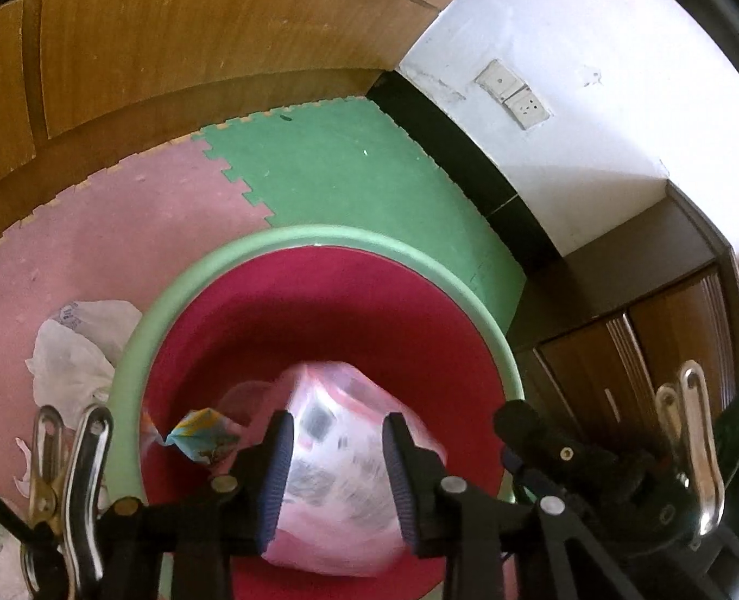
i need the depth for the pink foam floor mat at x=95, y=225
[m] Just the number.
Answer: 0.325
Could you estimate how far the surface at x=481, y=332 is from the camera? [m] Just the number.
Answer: 0.225
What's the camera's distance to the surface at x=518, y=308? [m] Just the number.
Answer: 0.749
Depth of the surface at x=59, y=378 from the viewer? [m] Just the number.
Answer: 0.212
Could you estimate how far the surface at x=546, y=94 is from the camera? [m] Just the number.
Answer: 0.583
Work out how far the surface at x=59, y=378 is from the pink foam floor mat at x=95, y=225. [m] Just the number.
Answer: 0.221
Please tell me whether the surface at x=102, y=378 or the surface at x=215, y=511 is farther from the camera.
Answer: surface at x=102, y=378
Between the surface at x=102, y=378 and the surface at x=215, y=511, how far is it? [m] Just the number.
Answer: 0.282
